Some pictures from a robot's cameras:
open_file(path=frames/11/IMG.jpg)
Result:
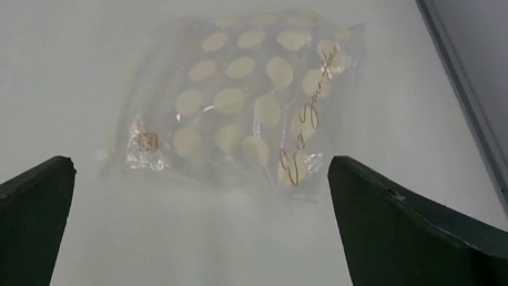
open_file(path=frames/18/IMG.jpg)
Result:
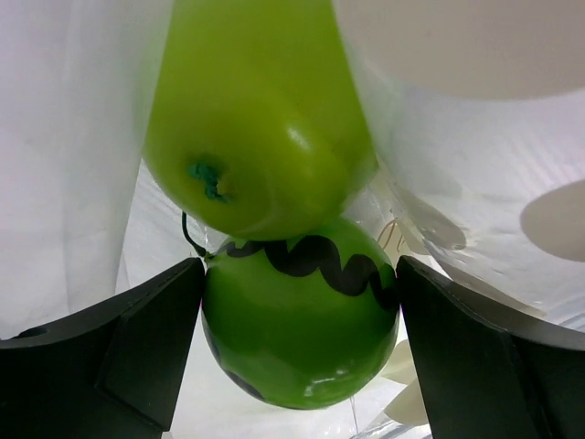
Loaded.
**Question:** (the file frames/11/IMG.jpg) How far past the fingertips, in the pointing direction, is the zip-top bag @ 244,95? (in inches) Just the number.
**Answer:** 10.7

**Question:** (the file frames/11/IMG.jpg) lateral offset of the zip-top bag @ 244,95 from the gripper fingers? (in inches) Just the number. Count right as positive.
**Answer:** +1.8

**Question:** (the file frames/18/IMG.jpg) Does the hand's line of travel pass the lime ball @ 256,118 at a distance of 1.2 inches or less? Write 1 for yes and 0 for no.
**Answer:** 0

